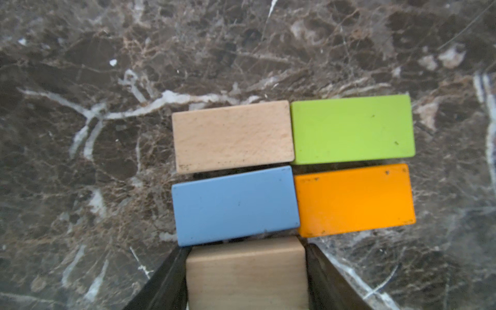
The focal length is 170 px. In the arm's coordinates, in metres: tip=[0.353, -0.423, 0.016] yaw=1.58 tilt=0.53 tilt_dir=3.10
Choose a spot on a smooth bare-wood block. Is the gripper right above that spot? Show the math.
Smooth bare-wood block: at (240, 136)
Spot straight below the gripper: (245, 252)
Error right in the picture: about -0.002 m
Error up in the picture: about 0.058 m
Picture right, in the arm's axes = (cos(yaw), sin(yaw)) = (cos(1.58), sin(1.58)) = (-0.009, 1.000)
Picture up, in the arm's axes = (-sin(yaw), cos(yaw)) = (-1.000, -0.009)
Move = error right * picture right + error up * picture up = -0.002 * (-0.009, 1.000) + 0.058 * (-1.000, -0.009) = (-0.058, -0.003) m
Target = tip + move = (0.353, -0.423) + (-0.058, -0.003) = (0.295, -0.426) m
Length of the move = sqrt((-0.058)^2 + (-0.003)^2) = 0.058 m
Lined up (within 0.02 m)? 0.058 >= 0.02, so no
